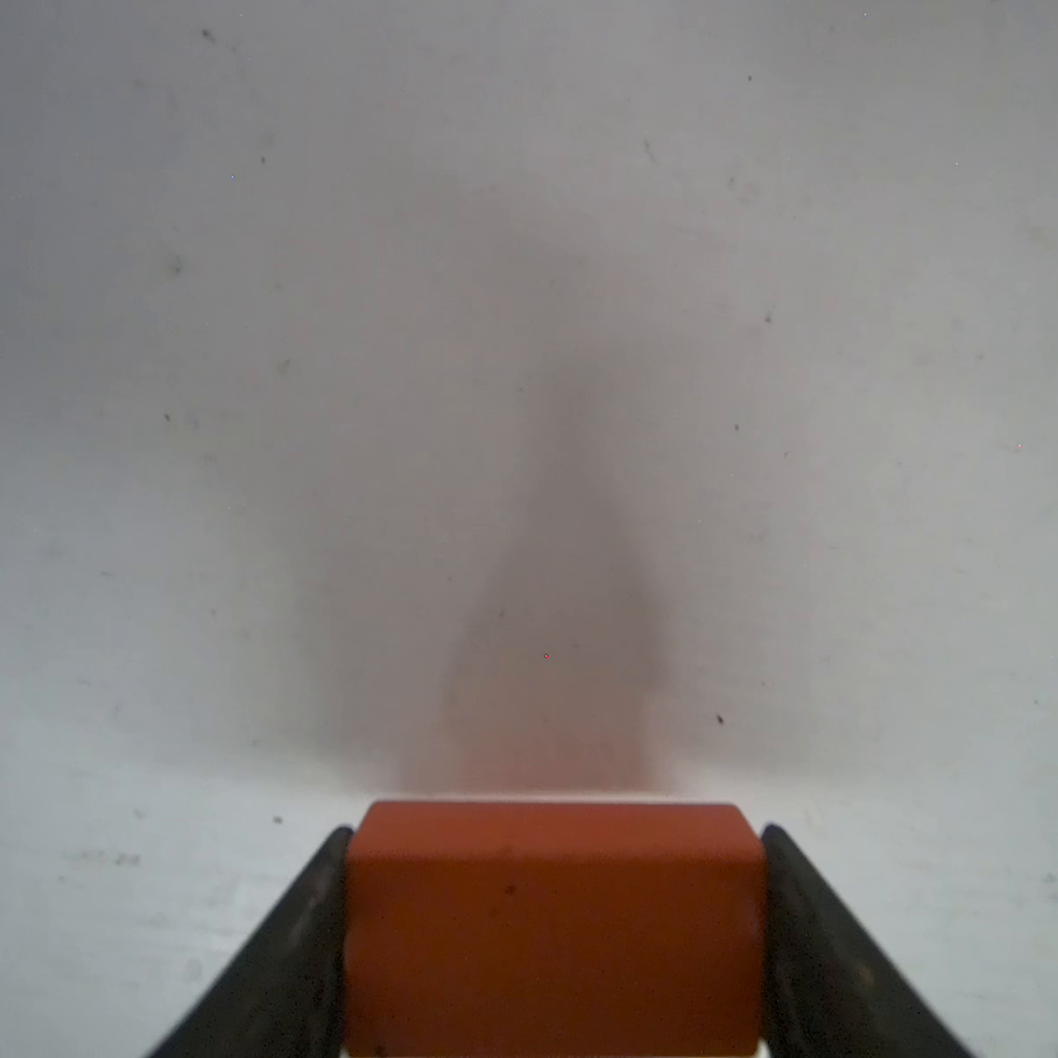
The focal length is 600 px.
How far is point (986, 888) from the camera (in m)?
0.126
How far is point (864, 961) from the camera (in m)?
0.068
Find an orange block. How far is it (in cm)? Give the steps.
Position in the image: (541, 927)
Opposite edges: (347, 930), (763, 930)
Span in the image = 763 - 347 = 416 px
Physical span ≈ 5.8 cm
Depth = focal length × physical span / span in the image = 600 × 5.8 / 416 = 8.4 cm
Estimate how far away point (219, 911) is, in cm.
11.9
